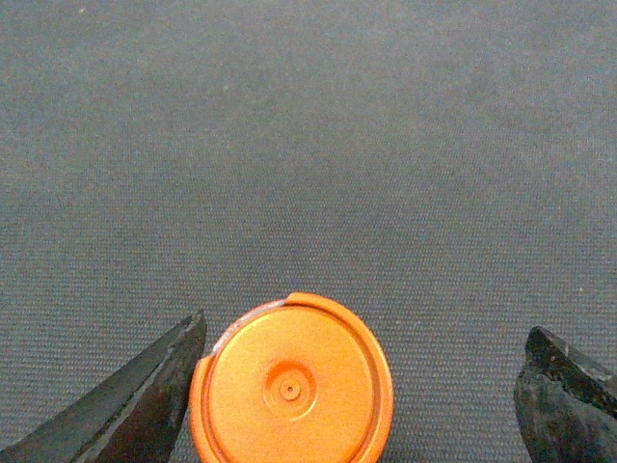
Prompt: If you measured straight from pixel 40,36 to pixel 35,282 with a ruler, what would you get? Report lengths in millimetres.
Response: 250 mm

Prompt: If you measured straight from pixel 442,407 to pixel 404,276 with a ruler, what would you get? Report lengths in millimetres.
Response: 60 mm

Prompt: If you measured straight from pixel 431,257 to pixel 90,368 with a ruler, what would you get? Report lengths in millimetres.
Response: 166 mm

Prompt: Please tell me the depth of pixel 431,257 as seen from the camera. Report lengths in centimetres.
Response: 19.4 cm

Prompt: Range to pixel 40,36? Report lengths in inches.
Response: 12.8 in

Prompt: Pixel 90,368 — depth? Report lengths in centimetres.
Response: 17.0 cm

